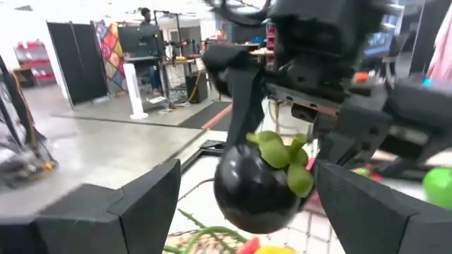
Suppose a robot drags the green leaf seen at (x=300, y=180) a little to the left. Relative to the image, is that toward the centre or away from the centre?
A: toward the centre B: away from the centre
A: toward the centre
Which direction, left or right, would you tug the green leaf to get it nearer the middle of the image?
A: left B: right
A: left
